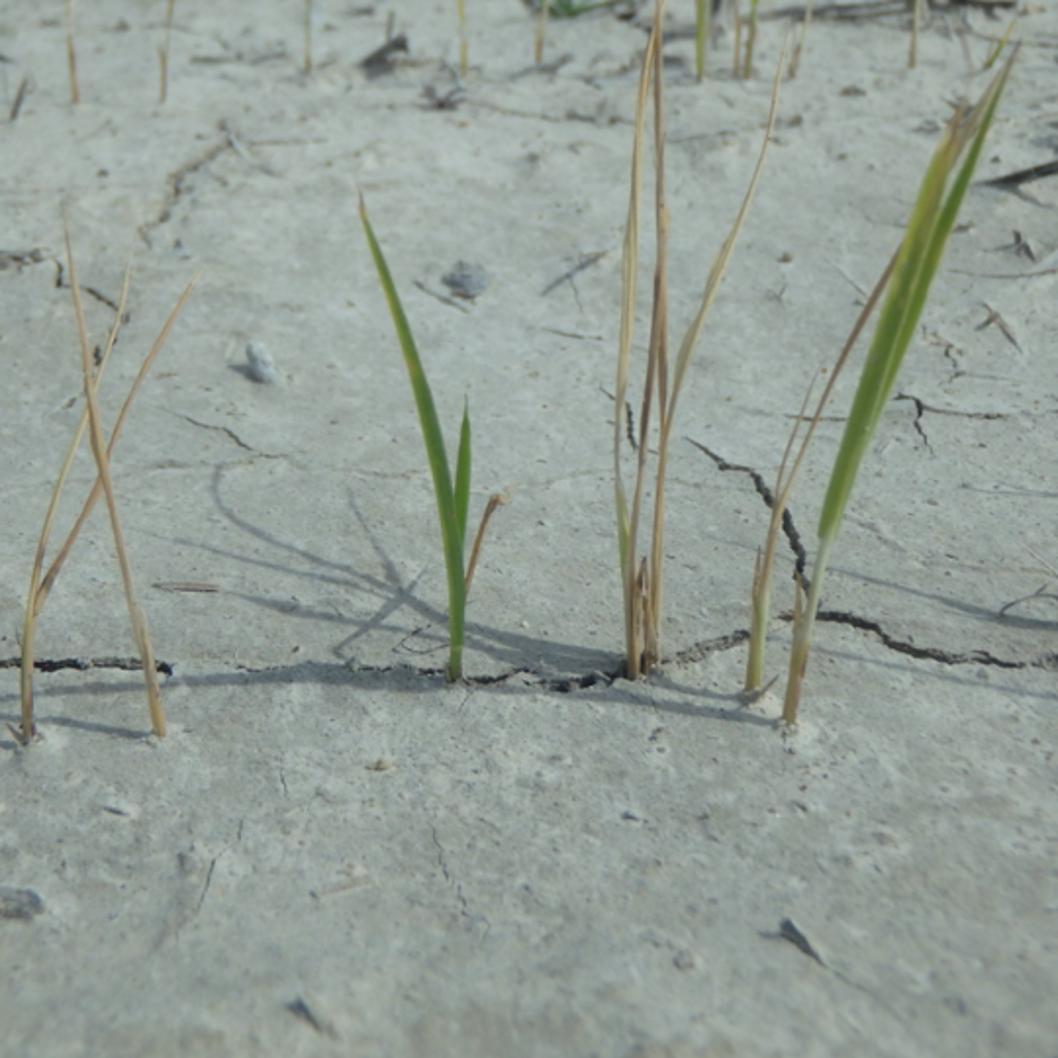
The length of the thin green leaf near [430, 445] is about eight centimetres.
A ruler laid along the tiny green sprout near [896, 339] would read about eleven centimetres.
